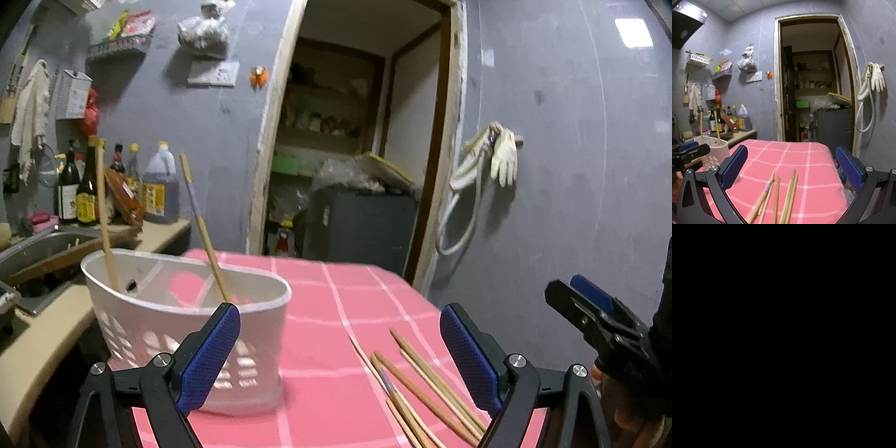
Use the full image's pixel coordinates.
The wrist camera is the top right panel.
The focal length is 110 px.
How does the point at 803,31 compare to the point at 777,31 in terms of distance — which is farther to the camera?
the point at 803,31

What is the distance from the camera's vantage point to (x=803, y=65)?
6.812 feet

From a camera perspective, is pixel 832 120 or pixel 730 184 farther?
pixel 832 120

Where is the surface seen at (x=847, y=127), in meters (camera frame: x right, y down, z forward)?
(0.774, 0.194, 1.121)

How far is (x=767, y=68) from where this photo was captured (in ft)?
3.03

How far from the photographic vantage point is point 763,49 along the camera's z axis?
920mm

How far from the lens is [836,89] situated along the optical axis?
73.57 inches

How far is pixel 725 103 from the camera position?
107.2cm

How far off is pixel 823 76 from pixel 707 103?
2060mm

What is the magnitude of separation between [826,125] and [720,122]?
3.752ft

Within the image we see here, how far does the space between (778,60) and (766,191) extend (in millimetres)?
970

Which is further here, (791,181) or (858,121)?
(858,121)

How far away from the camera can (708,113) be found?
94.6cm

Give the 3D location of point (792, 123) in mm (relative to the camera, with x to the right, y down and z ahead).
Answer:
(130, 183, 1686)

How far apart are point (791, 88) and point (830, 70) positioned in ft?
3.16

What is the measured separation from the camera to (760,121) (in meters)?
0.97

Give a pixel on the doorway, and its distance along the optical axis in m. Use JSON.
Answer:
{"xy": [813, 82], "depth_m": 2.067}

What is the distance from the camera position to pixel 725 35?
104.7 centimetres
